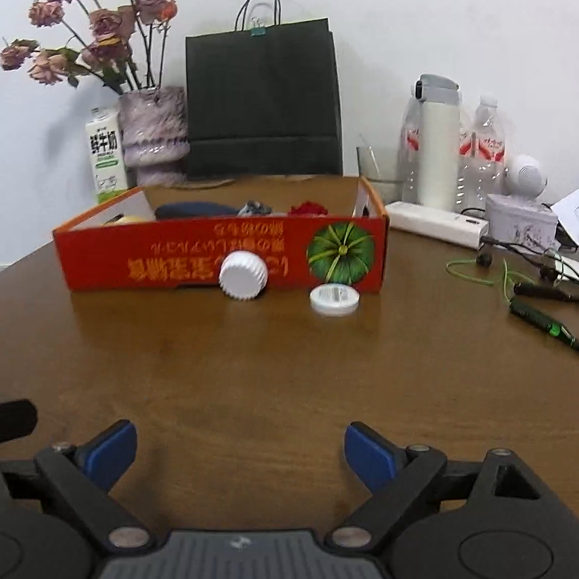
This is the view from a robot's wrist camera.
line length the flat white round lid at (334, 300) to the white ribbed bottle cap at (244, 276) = 7.7 cm.
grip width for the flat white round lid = 4.0 cm.
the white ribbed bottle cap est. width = 4.1 cm.
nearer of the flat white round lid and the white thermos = The flat white round lid.
